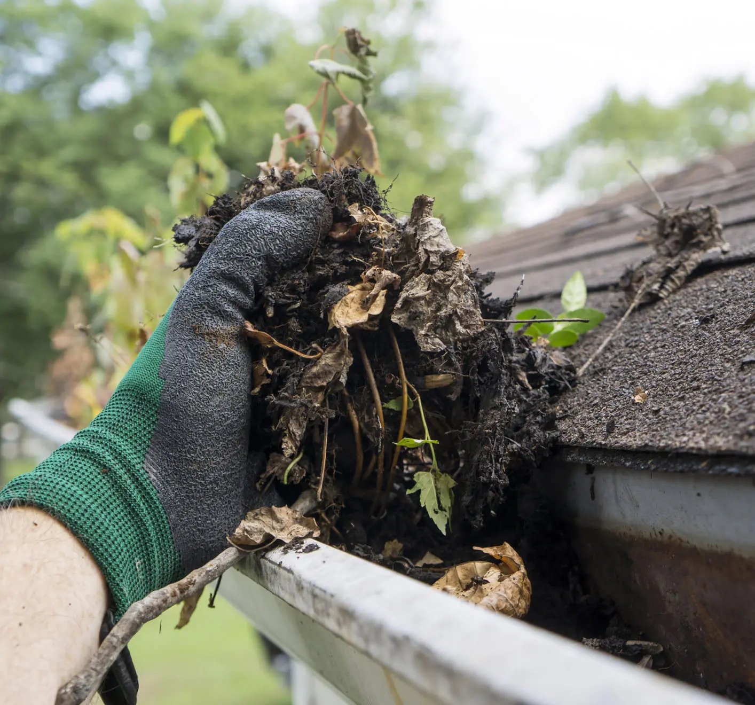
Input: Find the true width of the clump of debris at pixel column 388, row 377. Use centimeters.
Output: 14.1
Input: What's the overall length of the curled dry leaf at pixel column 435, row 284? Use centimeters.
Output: 7.0
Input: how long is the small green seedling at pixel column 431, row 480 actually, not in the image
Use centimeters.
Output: 7.0
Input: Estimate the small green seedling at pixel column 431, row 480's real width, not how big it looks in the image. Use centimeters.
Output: 2.0
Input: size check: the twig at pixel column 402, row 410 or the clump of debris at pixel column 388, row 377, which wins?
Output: clump of debris
